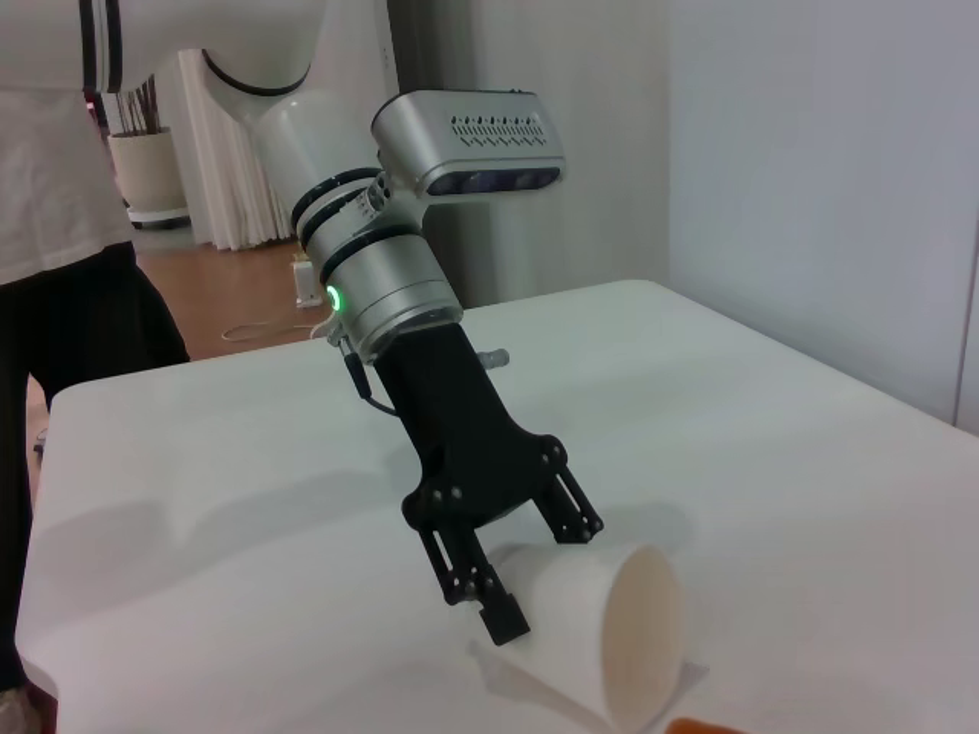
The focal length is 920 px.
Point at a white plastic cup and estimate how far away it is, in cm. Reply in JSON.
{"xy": [603, 607], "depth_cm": 40.2}
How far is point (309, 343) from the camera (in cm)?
90.9
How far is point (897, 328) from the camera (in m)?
0.761
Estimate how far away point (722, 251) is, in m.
0.964
